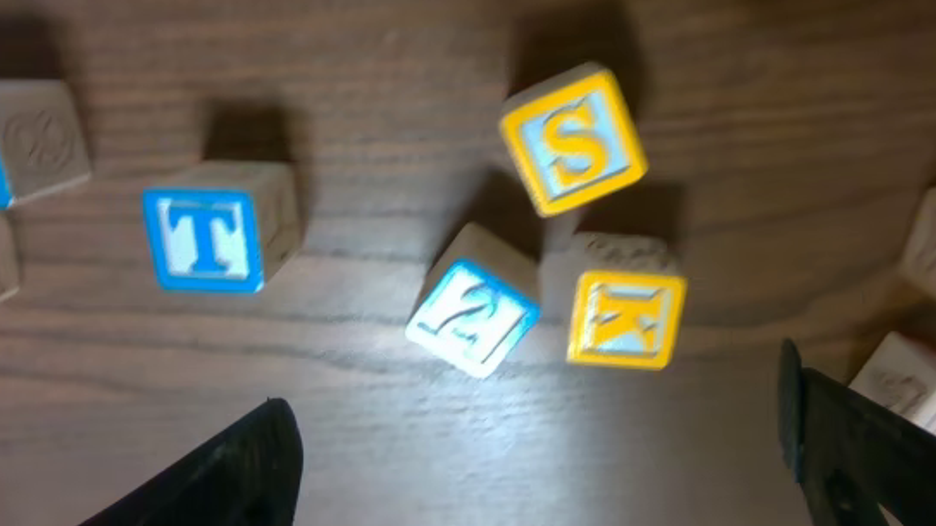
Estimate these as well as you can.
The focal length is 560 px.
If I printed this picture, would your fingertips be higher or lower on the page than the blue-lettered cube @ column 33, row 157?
lower
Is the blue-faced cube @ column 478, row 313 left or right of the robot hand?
left
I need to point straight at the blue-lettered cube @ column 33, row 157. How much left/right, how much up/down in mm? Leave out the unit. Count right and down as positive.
-138, -24
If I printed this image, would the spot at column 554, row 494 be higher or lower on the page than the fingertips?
lower
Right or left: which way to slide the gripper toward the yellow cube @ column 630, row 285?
right
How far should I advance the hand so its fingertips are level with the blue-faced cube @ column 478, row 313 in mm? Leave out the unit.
64
